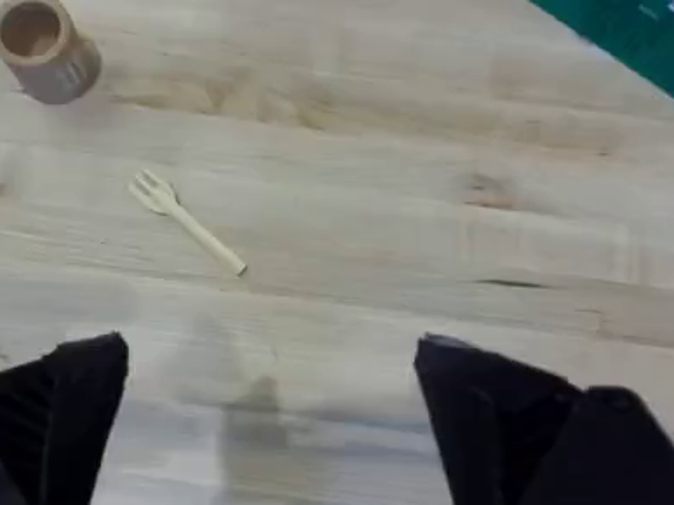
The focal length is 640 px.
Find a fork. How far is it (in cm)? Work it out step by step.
Pixel: (188, 220)
Edge pixels: (135, 177), (246, 263)
Apparent size = sqrt((246 - 135)^2 + (263 - 177)^2) = 140 px
Actual size: about 11.1 cm
Distance = focal length * actual size / apparent size = 640 * 11.1 / 140 = 50.7 cm
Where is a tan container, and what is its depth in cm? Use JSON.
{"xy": [46, 49], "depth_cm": 49.3}
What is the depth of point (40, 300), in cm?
48.4
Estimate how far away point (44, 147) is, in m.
0.50
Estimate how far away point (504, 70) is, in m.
0.52
